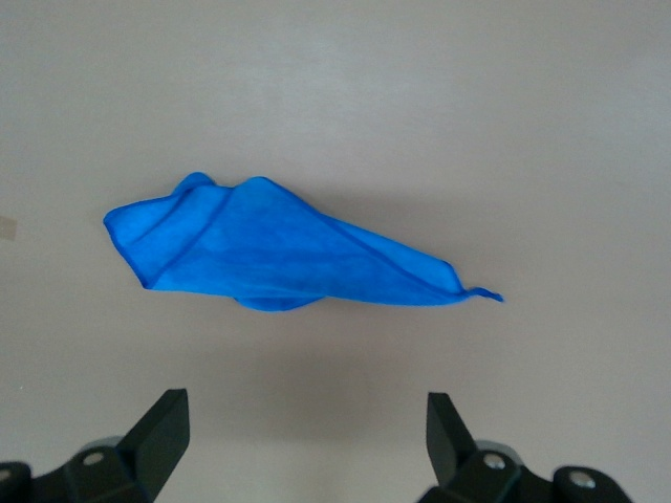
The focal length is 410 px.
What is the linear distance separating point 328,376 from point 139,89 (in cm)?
36.2

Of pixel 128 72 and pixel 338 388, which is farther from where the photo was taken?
pixel 338 388

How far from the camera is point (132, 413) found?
478 millimetres

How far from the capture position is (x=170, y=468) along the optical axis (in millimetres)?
131

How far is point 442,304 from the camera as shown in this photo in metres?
0.45

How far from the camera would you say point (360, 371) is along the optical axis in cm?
47.3

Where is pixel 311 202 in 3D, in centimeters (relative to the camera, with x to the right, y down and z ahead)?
(-2.7, -5.3, 42.4)

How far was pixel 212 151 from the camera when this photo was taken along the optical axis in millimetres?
408

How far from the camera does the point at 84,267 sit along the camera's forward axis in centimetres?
43.3

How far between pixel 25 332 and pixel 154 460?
44.0 cm

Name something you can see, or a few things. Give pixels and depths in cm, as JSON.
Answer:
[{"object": "crumpled blue towel", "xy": [278, 257], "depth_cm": 43.1}]

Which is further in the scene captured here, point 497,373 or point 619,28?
point 497,373

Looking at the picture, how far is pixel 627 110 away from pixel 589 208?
102 mm

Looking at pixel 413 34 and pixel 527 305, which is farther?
pixel 527 305

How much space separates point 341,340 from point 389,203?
0.535ft

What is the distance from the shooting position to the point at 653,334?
473 mm

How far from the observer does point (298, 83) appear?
39.2 cm

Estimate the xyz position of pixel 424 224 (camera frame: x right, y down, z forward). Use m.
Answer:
(0.091, -0.030, 0.432)
